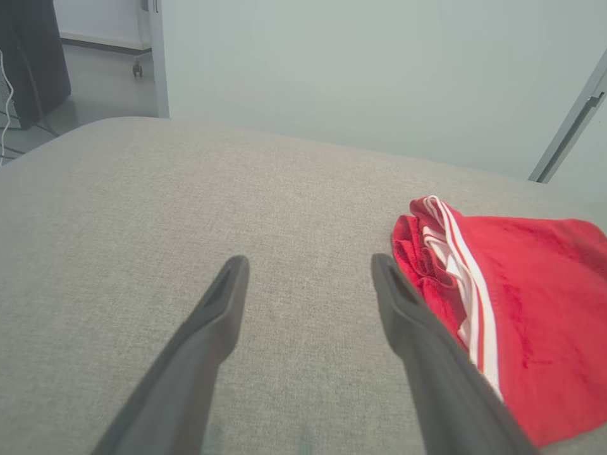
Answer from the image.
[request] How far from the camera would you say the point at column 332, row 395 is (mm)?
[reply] 179 millimetres
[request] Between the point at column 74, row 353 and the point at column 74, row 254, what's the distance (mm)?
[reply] 82 millimetres
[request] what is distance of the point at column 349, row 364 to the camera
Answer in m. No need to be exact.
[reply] 0.19 metres
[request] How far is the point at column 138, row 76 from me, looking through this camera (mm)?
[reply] 2038 millimetres
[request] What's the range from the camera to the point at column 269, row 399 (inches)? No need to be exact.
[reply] 7 inches
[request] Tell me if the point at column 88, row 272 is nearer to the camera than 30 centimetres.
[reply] yep
